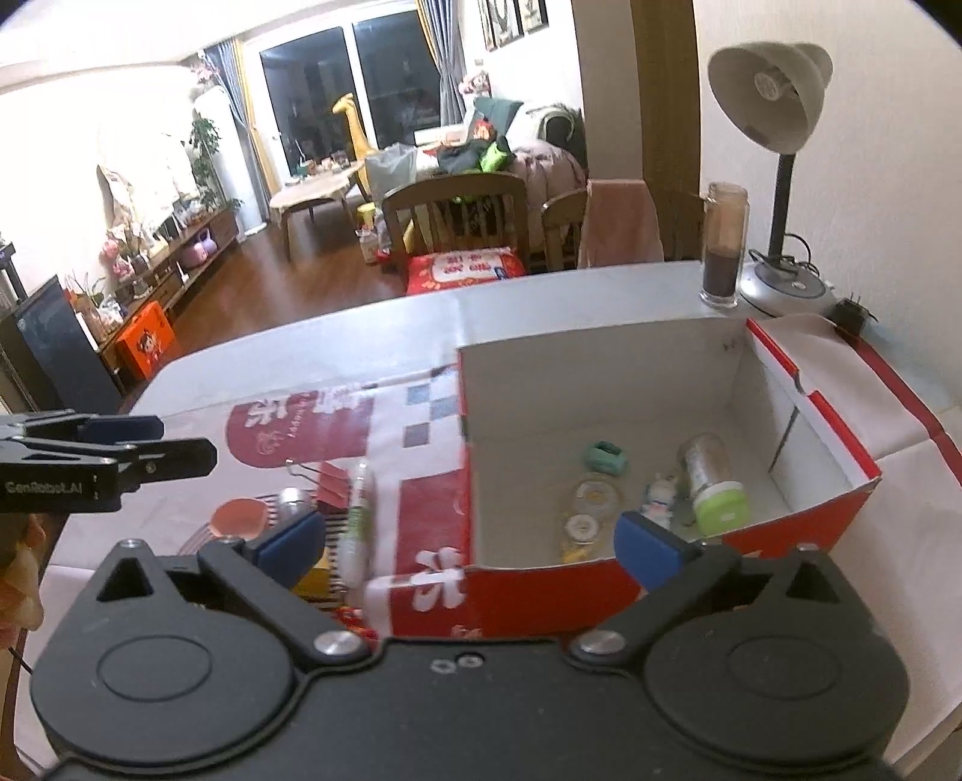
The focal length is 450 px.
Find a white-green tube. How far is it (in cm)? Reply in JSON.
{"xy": [358, 511], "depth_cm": 37.8}
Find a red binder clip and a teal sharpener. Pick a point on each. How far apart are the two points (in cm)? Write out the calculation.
Red binder clip: pixel (331, 481), depth ≈ 41.1 cm
Teal sharpener: pixel (608, 458), depth ≈ 36.3 cm
Gap across the image ≈ 25.0 cm
Depth gap = 41.1 - 36.3 = 4.8 cm
Straight-line distance = √(gap across the image² + depth gap²) = √(25.0² + 4.8²) = 25.5 cm
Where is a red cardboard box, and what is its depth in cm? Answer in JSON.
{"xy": [571, 599], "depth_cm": 23.2}
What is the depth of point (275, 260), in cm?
328.3
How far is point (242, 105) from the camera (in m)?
3.350
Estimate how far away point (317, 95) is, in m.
3.610
